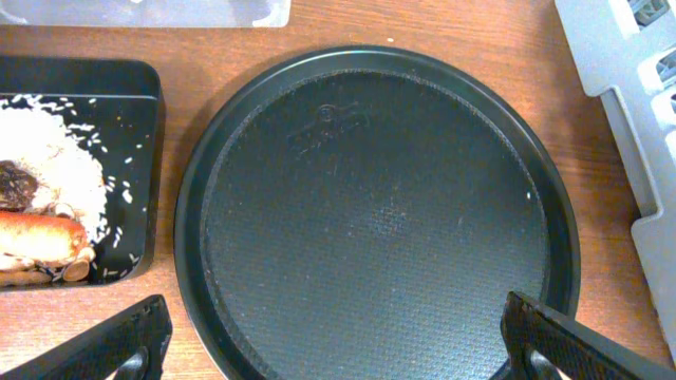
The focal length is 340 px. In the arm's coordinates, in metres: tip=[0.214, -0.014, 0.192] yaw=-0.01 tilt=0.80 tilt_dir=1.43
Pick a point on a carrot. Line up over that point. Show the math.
Carrot: pixel (38, 234)
Spot straight below the gripper: (302, 310)
Error right in the picture ~ -0.198 m
Error up in the picture ~ 0.050 m
Picture right, in the arm's axes = (cos(yaw), sin(yaw)) = (cos(-0.01), sin(-0.01)) = (1.000, -0.010)
Picture up, in the arm's axes = (-sin(yaw), cos(yaw)) = (0.010, 1.000)
Move = error right * picture right + error up * picture up = -0.198 * (1.000, -0.010) + 0.050 * (0.010, 1.000) = (-0.198, 0.052) m
Target = tip + move = (0.214, -0.014) + (-0.198, 0.052) = (0.016, 0.038) m
Length of the move = sqrt((-0.198)**2 + 0.052**2) = 0.205 m
Lined up before moving (within 0.02 m)? 0.205 >= 0.02, so no
